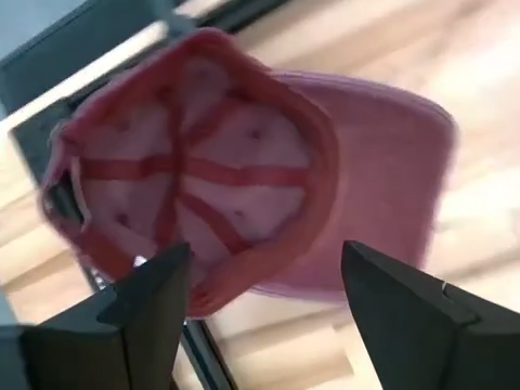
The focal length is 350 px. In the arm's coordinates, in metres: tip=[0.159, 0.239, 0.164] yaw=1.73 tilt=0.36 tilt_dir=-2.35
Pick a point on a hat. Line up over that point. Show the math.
Hat: pixel (230, 156)
Going straight down, the gripper lands at: (298, 208)
Error right in the image ≈ -0.055 m
Error up in the image ≈ 0.042 m
Image right, in the arm's axes = (cos(yaw), sin(yaw)) = (cos(1.73), sin(1.73)) = (-0.159, 0.987)
Image up, in the arm's axes = (-sin(yaw), cos(yaw)) = (-0.987, -0.159)
Move = error right × image right + error up × image up = -0.055 × (-0.159, 0.987) + 0.042 × (-0.987, -0.159) = (-0.033, -0.061) m
Target = tip + move = (0.159, 0.239) + (-0.033, -0.061) = (0.126, 0.178) m
Length of the move = √((-0.033)² + (-0.061)²) = 0.069 m
Lined up already (within 0.02 m)? 0.069 ≥ 0.02, so no
